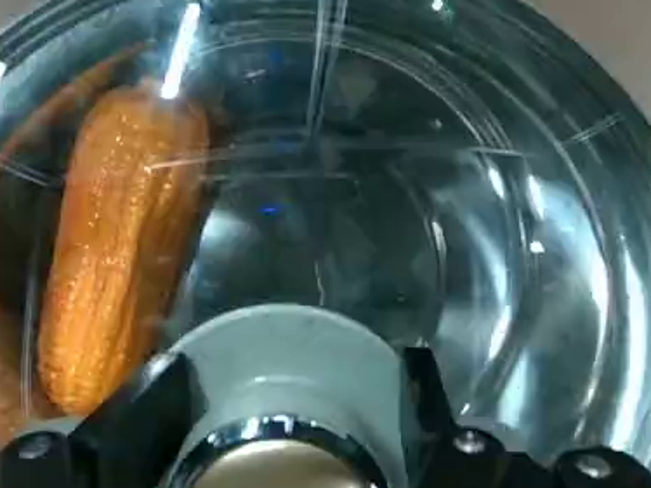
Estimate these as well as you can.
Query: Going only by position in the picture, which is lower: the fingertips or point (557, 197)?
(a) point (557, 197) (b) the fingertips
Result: b
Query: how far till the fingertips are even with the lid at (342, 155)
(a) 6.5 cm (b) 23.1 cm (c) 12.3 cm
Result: c
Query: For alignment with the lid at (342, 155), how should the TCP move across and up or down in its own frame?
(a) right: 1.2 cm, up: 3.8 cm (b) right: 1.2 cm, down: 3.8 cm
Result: a
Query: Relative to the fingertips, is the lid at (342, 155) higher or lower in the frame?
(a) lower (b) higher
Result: b
